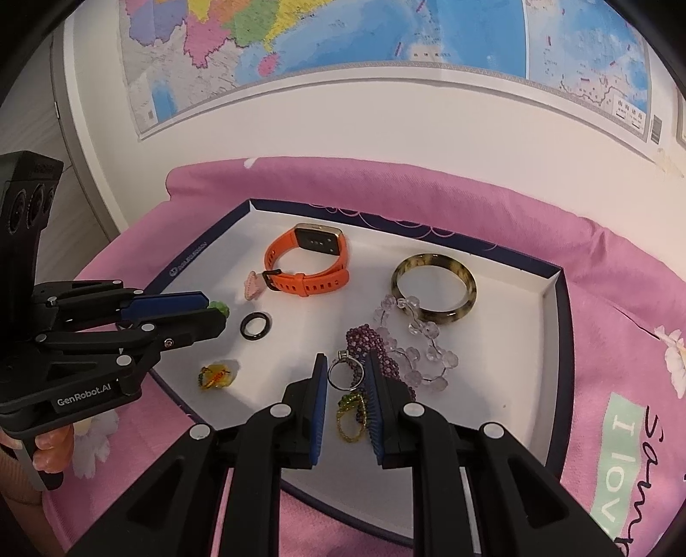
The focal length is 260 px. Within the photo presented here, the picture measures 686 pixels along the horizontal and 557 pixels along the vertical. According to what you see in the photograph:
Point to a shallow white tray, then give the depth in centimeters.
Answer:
[553,342], 12.8 centimeters

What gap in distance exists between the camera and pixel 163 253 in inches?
10.61

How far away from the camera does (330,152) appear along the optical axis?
0.908ft

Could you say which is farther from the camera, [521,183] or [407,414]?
[521,183]

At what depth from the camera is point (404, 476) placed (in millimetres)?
105

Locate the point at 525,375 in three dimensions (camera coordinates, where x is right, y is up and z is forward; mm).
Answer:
(111, -49, 128)

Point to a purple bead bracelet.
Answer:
(365, 342)

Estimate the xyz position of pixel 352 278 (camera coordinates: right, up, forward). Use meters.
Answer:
(0.006, 0.014, 0.196)

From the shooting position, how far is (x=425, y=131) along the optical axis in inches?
8.24

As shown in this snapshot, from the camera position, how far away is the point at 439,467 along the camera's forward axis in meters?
0.053

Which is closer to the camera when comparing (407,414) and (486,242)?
(407,414)

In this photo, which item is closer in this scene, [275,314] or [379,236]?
[275,314]

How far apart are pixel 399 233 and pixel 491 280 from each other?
0.080 metres

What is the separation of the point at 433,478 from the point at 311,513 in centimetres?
8.7

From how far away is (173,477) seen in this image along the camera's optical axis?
1.88 inches

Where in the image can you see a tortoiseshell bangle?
(433, 288)

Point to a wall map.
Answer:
[343,34]

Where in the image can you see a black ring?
(255, 326)

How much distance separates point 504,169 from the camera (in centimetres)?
19.4

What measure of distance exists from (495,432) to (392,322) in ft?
0.345

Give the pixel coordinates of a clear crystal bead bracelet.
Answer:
[422,347]

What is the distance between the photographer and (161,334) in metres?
0.105

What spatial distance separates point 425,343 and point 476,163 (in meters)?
0.185
